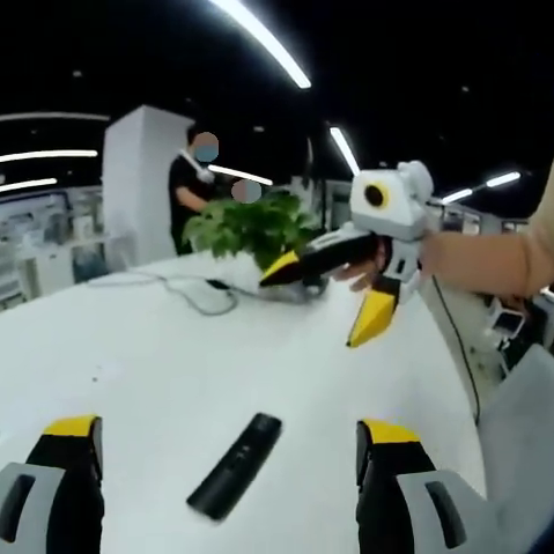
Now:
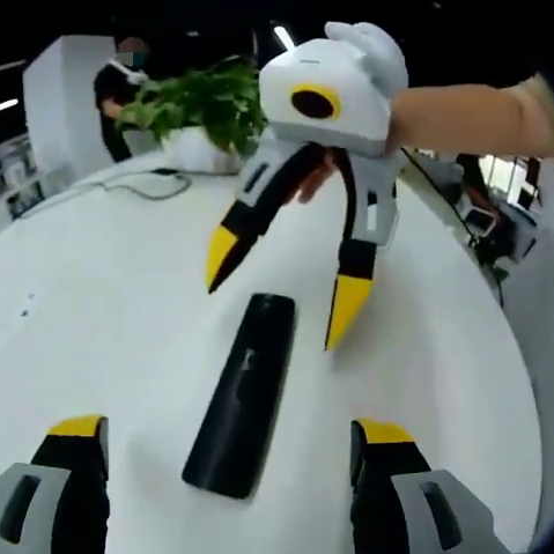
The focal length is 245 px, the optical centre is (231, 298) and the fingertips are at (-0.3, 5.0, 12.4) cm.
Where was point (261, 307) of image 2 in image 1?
[260, 423]
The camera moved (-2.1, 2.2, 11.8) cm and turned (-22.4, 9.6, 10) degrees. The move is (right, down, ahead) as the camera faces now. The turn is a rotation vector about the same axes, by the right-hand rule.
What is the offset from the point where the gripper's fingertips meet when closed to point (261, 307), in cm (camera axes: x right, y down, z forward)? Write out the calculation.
Same point in image 1: (260, 423)
Lens distortion: too large to triangulate
Depth by eye ≈ 19.3 cm
Right of the camera = (x − centre x) × depth / focal length = (261 − 231) × 19.3 / 245 = 2.4 cm
Down from the camera = (y − centre y) × depth / focal length = (307 − 298) × 19.3 / 245 = 0.7 cm
Offset = (right, down, depth) − fingertips = (2.4, 0.7, 19.3) − (-0.3, 5.0, 12.4) = (2.7, -4.3, 6.9) cm
Between the fingers? no
